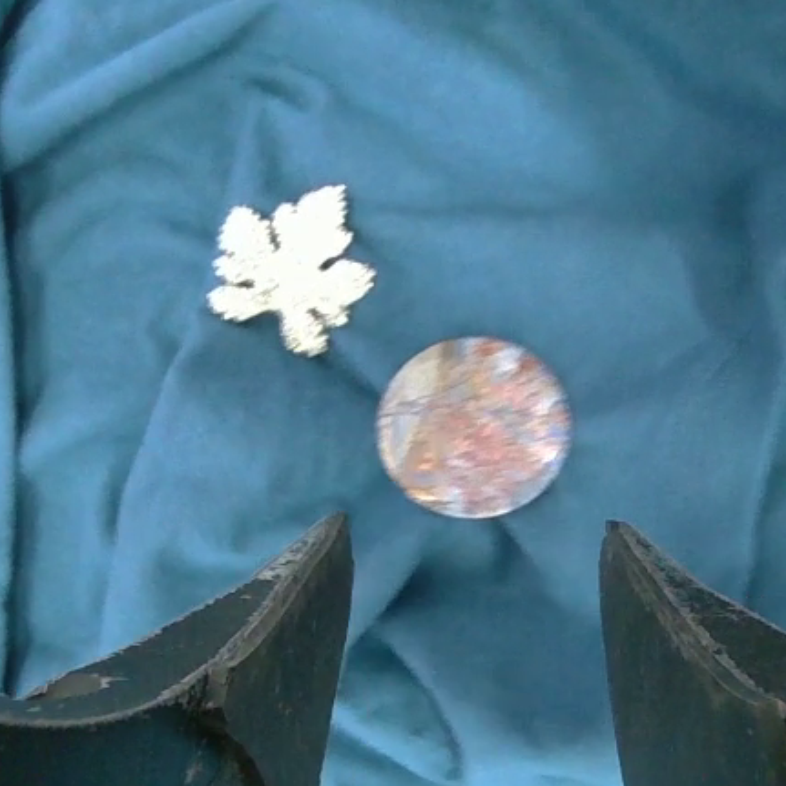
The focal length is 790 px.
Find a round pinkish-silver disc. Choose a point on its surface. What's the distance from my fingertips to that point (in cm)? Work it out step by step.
Where the fingertips would meet: pixel (475, 538), depth ≈ 14.9 cm
Round pinkish-silver disc: pixel (475, 425), depth ≈ 18.9 cm
Ahead = object depth − fingertip depth = 18.9 − 14.9 = 4.0 cm
Right of the fingertips ≈ -0.1 cm
Down from the fingertips ≈ -2.2 cm
Straight-line distance = √(ahead² + right² + down²) = √(4.0² + (-0.1)² + (-2.2)²) = 4.6 cm
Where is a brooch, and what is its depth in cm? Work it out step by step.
Pixel: (289, 270)
Edge pixels: (206, 297), (357, 262)
Apparent size = √((357 − 206)² + (297 − 262)²) = 155 px
Actual size ≈ 3.9 cm
Depth = focal length × actual size / apparent size = 790 × 3.9 / 155 = 19.9 cm
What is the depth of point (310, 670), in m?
0.111
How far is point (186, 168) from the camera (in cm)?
20.4
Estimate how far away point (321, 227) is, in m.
0.195
